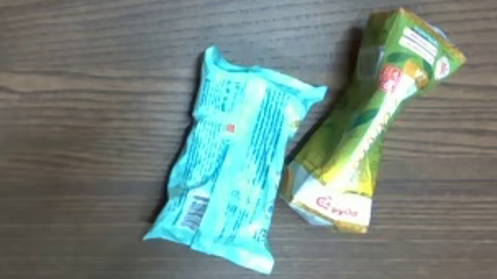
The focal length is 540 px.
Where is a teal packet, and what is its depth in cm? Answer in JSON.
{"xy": [253, 107], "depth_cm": 32.6}
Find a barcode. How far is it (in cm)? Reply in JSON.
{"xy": [197, 207], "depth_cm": 32.9}
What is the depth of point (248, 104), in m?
0.33
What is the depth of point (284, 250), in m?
0.36
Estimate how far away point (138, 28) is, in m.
0.35
